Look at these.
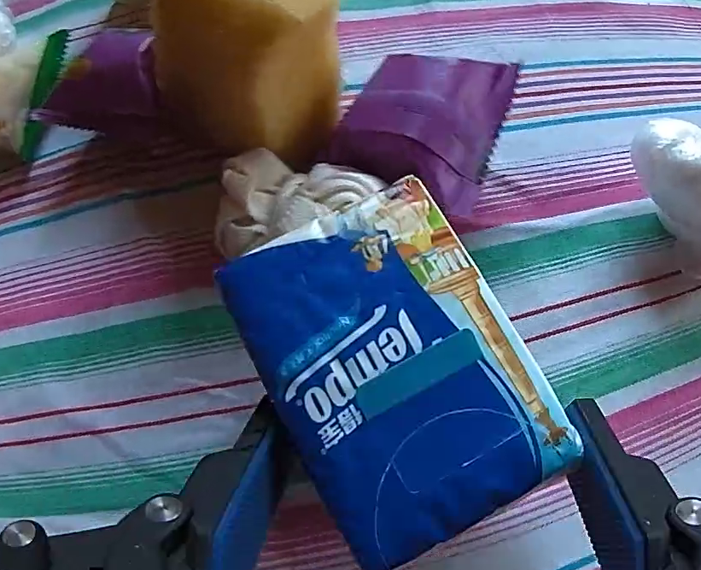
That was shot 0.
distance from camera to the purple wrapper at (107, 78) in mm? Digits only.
156
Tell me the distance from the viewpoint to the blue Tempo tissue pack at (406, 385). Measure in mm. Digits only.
96
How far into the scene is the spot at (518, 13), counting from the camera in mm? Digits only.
208
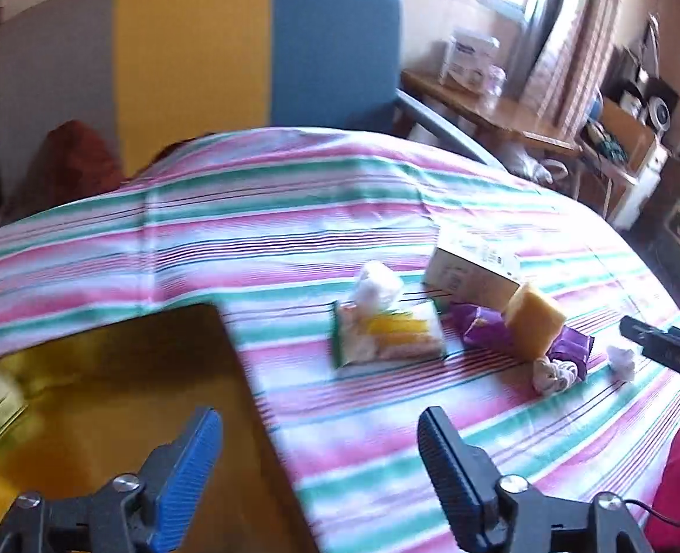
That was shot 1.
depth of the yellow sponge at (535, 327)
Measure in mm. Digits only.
299
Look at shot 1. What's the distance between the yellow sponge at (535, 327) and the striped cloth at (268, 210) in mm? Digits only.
313
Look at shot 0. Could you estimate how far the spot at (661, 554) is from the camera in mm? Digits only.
62
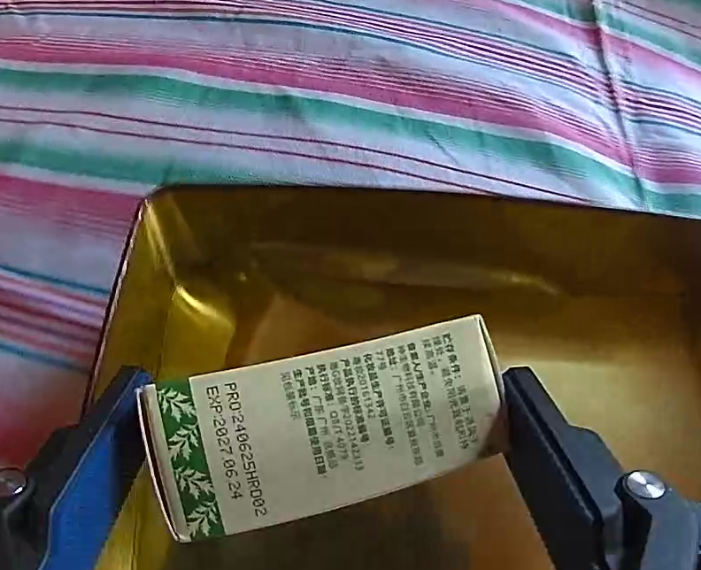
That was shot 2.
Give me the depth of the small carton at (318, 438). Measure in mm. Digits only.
102
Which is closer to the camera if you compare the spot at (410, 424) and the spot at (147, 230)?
spot at (410, 424)
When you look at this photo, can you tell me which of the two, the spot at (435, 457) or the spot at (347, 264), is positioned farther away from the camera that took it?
spot at (347, 264)
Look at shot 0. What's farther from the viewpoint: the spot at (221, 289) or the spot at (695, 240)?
spot at (695, 240)
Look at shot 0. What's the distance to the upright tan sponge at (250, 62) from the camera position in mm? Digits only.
129
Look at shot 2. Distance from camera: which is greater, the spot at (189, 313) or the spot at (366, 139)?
spot at (366, 139)
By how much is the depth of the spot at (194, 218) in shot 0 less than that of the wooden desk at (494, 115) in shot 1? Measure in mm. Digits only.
785
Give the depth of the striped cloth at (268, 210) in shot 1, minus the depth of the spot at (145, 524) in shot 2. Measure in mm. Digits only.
263
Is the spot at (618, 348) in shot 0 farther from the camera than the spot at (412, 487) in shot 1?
No
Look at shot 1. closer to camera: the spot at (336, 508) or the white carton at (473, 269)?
spot at (336, 508)
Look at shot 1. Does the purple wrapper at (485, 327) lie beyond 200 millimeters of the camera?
Yes
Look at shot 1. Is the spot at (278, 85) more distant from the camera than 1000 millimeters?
No
